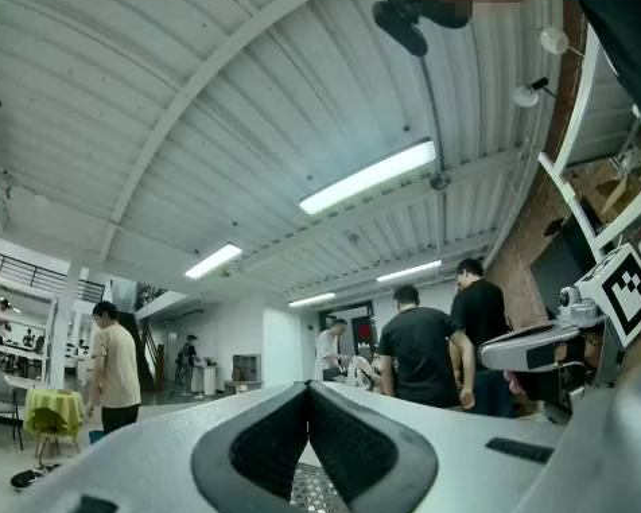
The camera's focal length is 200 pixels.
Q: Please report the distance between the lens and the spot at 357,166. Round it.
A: 2.0 m
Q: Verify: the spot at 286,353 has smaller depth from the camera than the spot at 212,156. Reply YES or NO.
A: NO
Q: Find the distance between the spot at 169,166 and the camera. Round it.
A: 1.6 m
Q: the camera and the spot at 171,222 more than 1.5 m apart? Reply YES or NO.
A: YES
